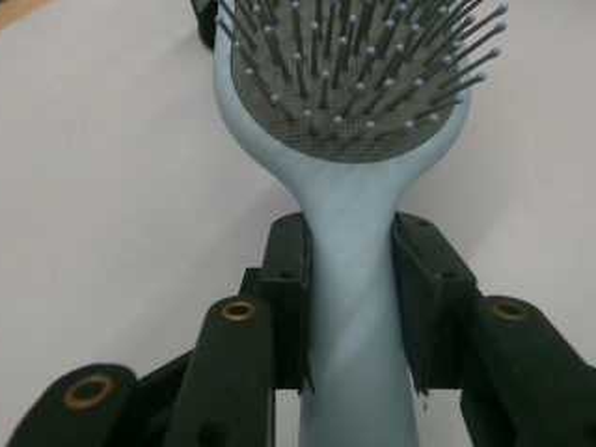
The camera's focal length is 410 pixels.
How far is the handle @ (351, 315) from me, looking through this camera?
Depth: 0.089 m.
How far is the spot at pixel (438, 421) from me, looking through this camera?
Depth: 0.130 m.
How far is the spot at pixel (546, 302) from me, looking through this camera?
Depth: 0.151 m.
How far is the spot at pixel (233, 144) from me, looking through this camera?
Depth: 0.218 m.
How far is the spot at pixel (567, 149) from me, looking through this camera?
Depth: 0.188 m.
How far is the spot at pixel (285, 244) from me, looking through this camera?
Depth: 0.090 m.
